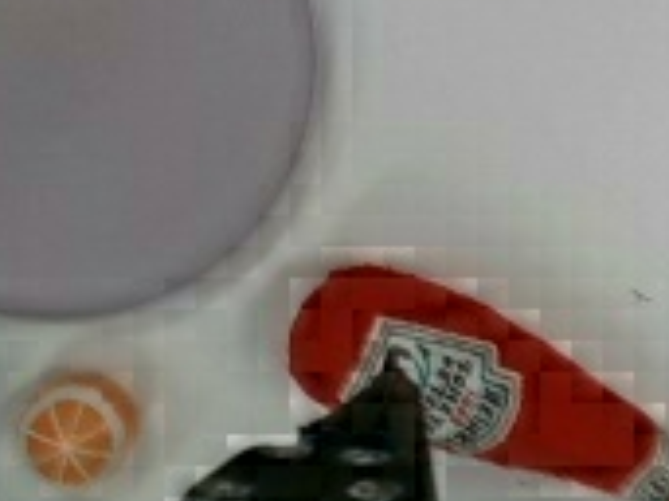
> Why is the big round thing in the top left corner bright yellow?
It isn't bright yellow; the big round thing is a dull greyish purple.
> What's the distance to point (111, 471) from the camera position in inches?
around 21.8 inches
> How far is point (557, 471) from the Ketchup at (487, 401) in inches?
around 1.8 inches
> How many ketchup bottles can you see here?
There is one ketchup bottle.
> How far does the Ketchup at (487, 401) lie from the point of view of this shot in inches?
around 21.3 inches
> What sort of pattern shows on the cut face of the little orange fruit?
Pale lines spread out from the middle, dividing it into wedge-shaped segments.
